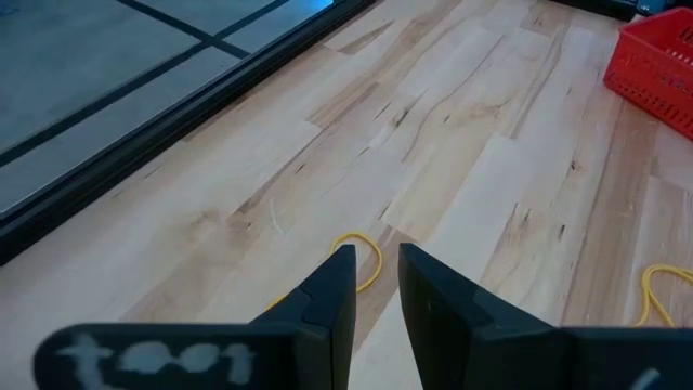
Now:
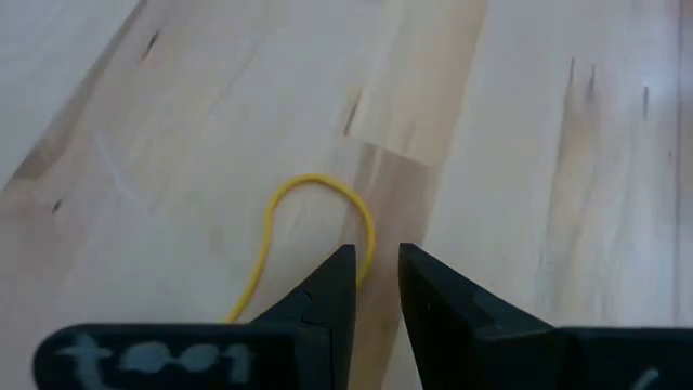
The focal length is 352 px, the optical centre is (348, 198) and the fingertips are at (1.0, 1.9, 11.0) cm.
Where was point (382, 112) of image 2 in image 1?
[399, 212]
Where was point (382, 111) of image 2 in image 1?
[399, 212]
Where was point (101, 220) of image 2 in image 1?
[263, 234]
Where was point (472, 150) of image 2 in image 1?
[443, 238]
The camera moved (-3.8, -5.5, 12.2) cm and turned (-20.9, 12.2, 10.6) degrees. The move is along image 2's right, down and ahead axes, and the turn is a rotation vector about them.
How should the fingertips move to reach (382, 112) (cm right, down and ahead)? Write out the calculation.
Match in image 1: (399, 212)
Lens distortion: small
Without the rotation = (399, 212) rotated by (20.9, -12.2, -10.6) degrees = (313, 77)
Disparity in x = 313 - 382 = -69 px
Pixels from centre = 313 - 348 = -35 px
Depth = (focal length * move right - pixels from centre * move ahead) / disparity = (352 * (-3.8) - (-35) * 12.2) / (-69) = (-1337.6 - (-427)) / (-69) = -910.6 / (-69) = 13.2 cm
Right of the camera = (x - centre x) * depth / focal length = (382 - 348) * 13.2 / 352 = 1.3 cm
Down from the camera = (y - centre y) * depth / focal length = (112 - 198) * 13.2 / 352 = -3.2 cm
From the fingertips = (right, down, depth) - fingertips = (1.3, -3.2, 13.2) - (1.0, 1.9, 11.0) = (0.3, -5.1, 2.2) cm
Between the fingers? no
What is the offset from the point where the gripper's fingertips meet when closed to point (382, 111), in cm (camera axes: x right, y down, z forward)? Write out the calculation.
Match in image 1: (399, 212)
Lens distortion: small
Without the rotation = (399, 212) rotated by (20.9, -12.2, -10.6) degrees = (313, 77)
Disparity in x = 313 - 382 = -69 px
Pixels from centre = 313 - 348 = -35 px
Depth = (focal length * move right - pixels from centre * move ahead) / disparity = (352 * (-3.8) - (-35) * 12.2) / (-69) = (-1337.6 - (-427)) / (-69) = -910.6 / (-69) = 13.2 cm
Right of the camera = (x - centre x) * depth / focal length = (382 - 348) * 13.2 / 352 = 1.3 cm
Down from the camera = (y - centre y) * depth / focal length = (111 - 198) * 13.2 / 352 = -3.3 cm
From the fingertips = (right, down, depth) - fingertips = (1.3, -3.3, 13.2) - (1.0, 1.9, 11.0) = (0.3, -5.2, 2.2) cm
Between the fingers? no
